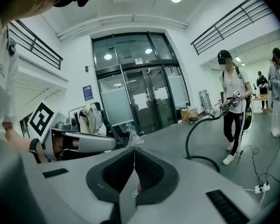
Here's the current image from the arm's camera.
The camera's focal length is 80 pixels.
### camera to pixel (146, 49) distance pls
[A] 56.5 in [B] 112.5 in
B

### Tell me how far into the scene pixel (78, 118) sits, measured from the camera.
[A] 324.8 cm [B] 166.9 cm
B

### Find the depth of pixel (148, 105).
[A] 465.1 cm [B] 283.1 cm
B

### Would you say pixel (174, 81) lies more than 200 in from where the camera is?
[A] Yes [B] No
B

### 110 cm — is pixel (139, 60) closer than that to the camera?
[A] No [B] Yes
A

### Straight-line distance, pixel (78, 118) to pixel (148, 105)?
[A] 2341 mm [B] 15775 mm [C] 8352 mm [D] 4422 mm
A

